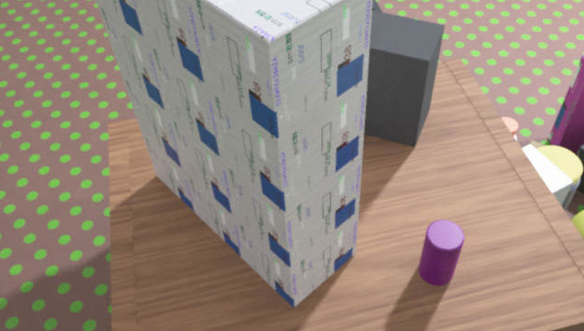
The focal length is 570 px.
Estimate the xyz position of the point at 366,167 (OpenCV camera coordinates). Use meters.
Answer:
(0.059, 0.002, 0.453)

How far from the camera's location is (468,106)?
49.4cm

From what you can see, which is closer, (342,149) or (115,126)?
(342,149)

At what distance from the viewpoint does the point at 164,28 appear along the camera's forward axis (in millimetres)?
284

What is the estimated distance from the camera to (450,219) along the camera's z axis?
0.417 meters

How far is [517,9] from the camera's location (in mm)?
1192

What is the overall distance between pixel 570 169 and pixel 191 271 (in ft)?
1.801

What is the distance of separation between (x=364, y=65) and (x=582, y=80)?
675 mm

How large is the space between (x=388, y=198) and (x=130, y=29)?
22.2 cm

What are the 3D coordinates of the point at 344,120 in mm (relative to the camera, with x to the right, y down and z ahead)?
(26, -23, 288)

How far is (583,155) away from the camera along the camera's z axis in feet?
2.733

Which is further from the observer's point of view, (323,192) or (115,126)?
(115,126)

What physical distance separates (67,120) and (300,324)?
79.9cm

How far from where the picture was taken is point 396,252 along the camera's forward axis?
40.1 cm

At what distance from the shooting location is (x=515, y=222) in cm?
41.3

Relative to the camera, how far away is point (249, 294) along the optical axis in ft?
1.264
